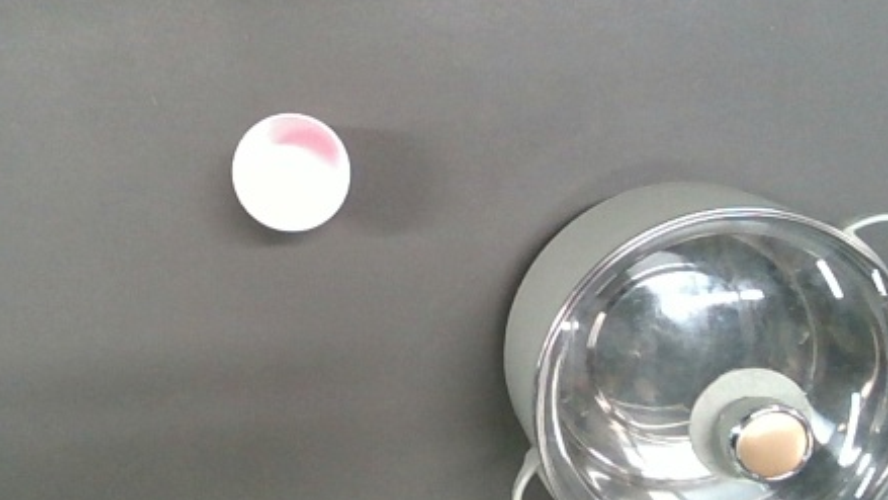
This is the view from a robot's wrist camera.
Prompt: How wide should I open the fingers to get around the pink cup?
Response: Side to side, the width of the pink cup is about 8.2 centimetres.

